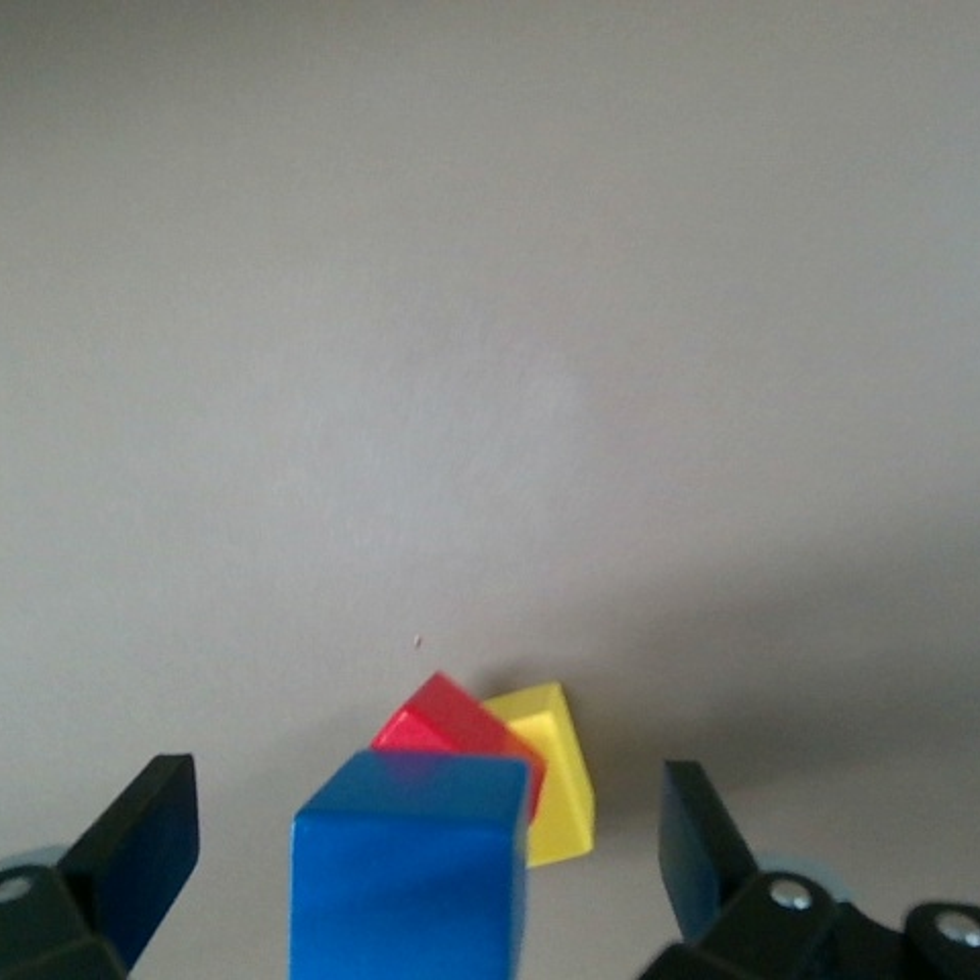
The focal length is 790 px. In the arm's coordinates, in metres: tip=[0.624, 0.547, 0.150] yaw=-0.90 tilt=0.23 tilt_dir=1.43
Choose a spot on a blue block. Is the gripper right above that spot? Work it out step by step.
Blue block: pixel (413, 868)
Going straight down, the gripper lands at: (437, 780)
Offset right in the picture ≈ -0.003 m
Offset up in the picture ≈ -0.013 m
Picture right, in the arm's axes = (cos(yaw), sin(yaw)) = (cos(-0.90), sin(-0.90)) = (0.622, -0.783)
Picture up, in the arm's axes = (-sin(yaw), cos(yaw)) = (0.783, 0.622)
Move = offset right * picture right + offset up * picture up = -0.003 * (0.622, -0.783) + (-0.013) * (0.783, 0.622) = (-0.012, -0.006) m
New position = tip + move = (0.624, 0.547) + (-0.012, -0.006) = (0.612, 0.541) m
Length of the move = sqrt((-0.012)^2 + (-0.006)^2) = 0.013 m
Lined up (within 0.02 m)? 0.013 < 0.02, so yes
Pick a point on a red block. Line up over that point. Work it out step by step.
Red block: pixel (446, 727)
Going straight down, the gripper lands at: (437, 780)
Offset right in the picture ≈ -0.012 m
Offset up in the picture ≈ -0.006 m, ignoring height (the point only appears above the landing spot because of the viewpoint)
Picture right, in the arm's axes = (cos(yaw), sin(yaw)) = (cos(-0.90), sin(-0.90)) = (0.622, -0.783)
Picture up, in the arm's axes = (-sin(yaw), cos(yaw)) = (0.783, 0.622)
Move = offset right * picture right + offset up * picture up = -0.012 * (0.622, -0.783) + (-0.006) * (0.783, 0.622) = (-0.012, 0.006) m
New position = tip + move = (0.624, 0.547) + (-0.012, 0.006) = (0.612, 0.553) m
Length of the move = sqrt((-0.012)^2 + 0.006^2) = 0.013 m
Lined up to begin with (within 0.02 m)? 0.013 < 0.02, so yes
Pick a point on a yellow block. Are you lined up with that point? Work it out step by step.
Yellow block: pixel (556, 772)
Going straight down, the gripper lands at: (437, 780)
Offset right in the picture ≈ 0.016 m
Offset up in the picture ≈ -0.029 m
Picture right, in the arm's axes = (cos(yaw), sin(yaw)) = (cos(-0.90), sin(-0.90)) = (0.622, -0.783)
Picture up, in the arm's axes = (-sin(yaw), cos(yaw)) = (0.783, 0.622)
Move = offset right * picture right + offset up * picture up = 0.016 * (0.622, -0.783) + (-0.029) * (0.783, 0.622) = (-0.013, -0.031) m
New position = tip + move = (0.624, 0.547) + (-0.013, -0.031) = (0.611, 0.516) m
Length of the move = sqrt((-0.013)^2 + (-0.031)^2) = 0.034 m
Lined up (within 0.02 m)? 0.034 >= 0.02, so no
